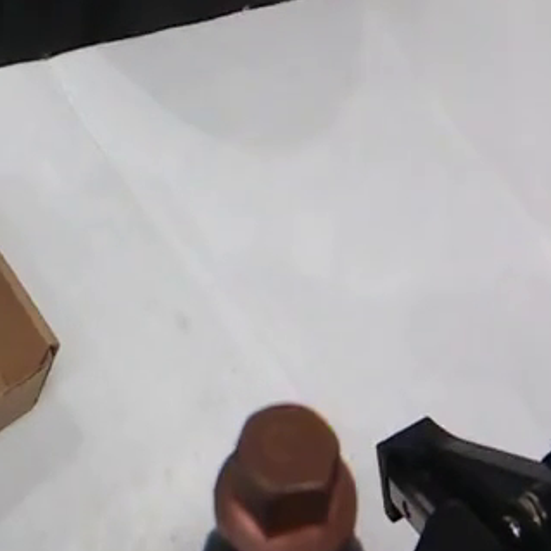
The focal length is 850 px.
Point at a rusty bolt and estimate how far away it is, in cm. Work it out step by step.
Pixel: (285, 494)
Edges: (216, 487), (354, 487)
Span in the image = 354 - 216 = 138 px
True span ≈ 1.7 cm
Depth = focal length * true span / span in the image = 850 * 1.7 / 138 = 10.5 cm
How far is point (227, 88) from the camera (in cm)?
58.3
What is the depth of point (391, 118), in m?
0.652
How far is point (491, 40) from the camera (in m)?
0.642
